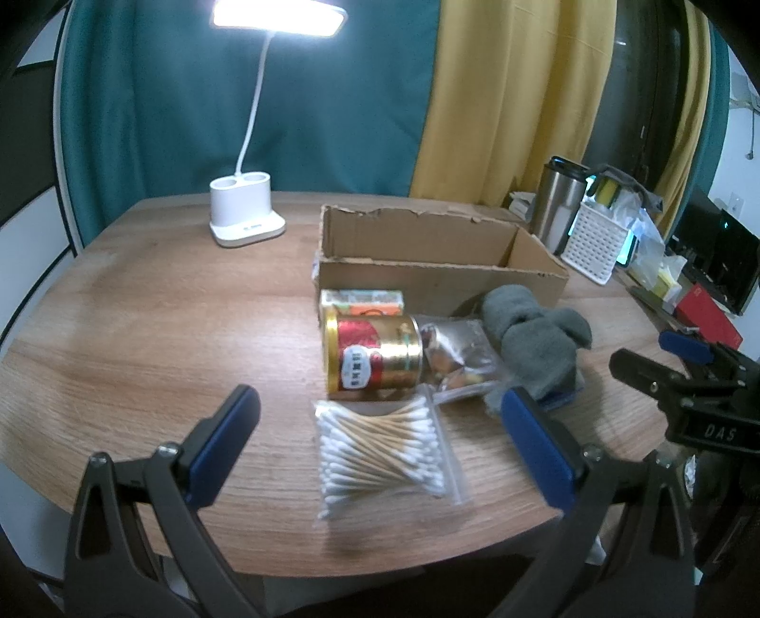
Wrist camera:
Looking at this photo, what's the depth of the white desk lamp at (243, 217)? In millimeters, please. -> 370 millimeters.
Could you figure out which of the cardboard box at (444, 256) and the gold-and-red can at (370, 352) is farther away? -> The cardboard box.
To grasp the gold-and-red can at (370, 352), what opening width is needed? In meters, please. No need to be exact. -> 0.06 meters.
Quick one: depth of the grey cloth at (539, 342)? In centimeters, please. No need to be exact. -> 18 centimeters.
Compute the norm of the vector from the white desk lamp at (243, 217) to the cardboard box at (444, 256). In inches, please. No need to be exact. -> 11 inches.
